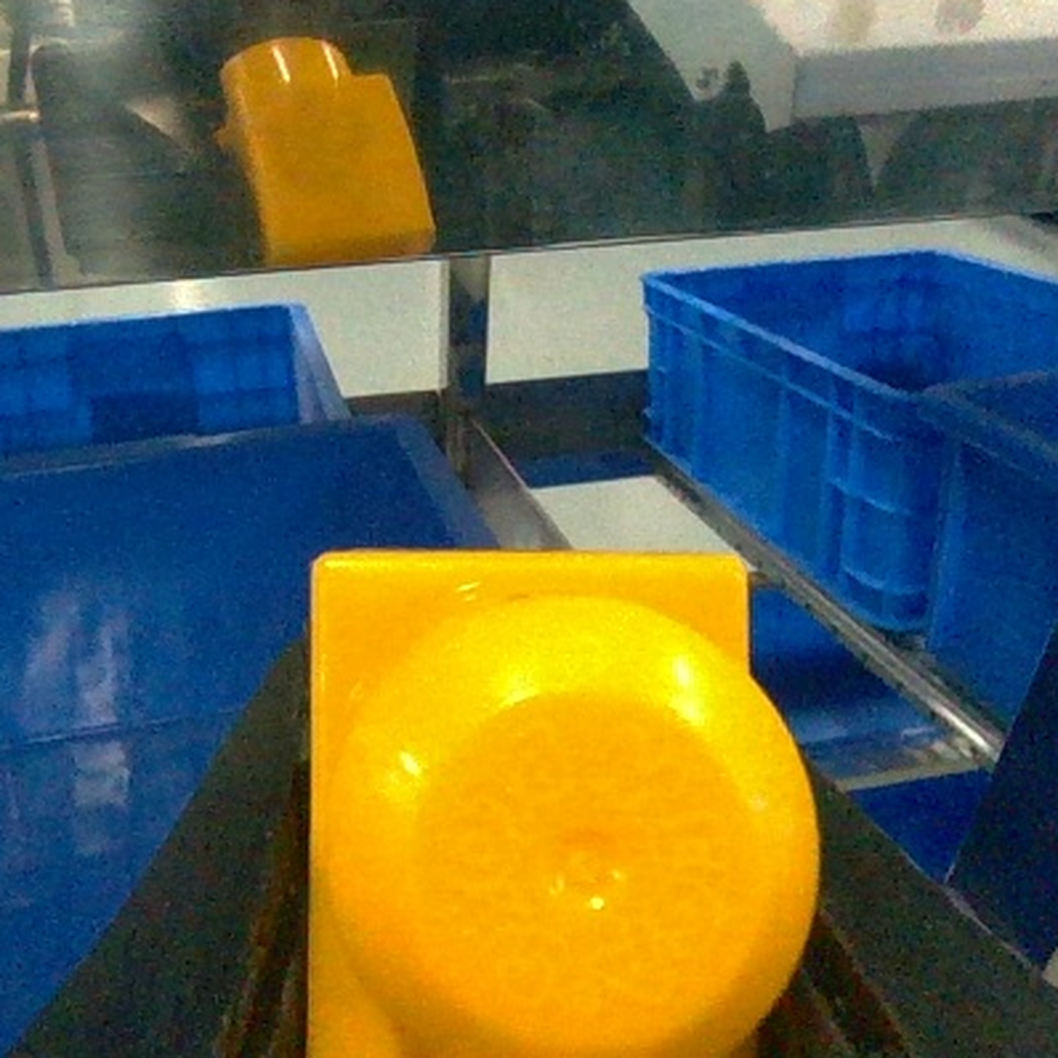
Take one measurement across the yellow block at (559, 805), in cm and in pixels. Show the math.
Actual size ≈ 3.0 cm
Endpoints: (315, 805), (812, 805)
Size in the image = 812 - 315 = 497 px
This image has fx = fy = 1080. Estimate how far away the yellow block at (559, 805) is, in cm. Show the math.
Distance = focal length · actual size / size in the image = 1080 · 3.0 / 497 = 6.5 cm
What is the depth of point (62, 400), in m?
0.968
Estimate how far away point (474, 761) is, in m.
0.064
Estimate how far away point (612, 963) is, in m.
0.062
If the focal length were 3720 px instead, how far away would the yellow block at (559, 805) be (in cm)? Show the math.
Distance = focal length · actual size / size in the image = 3720 · 3.0 / 497 = 22.5 cm
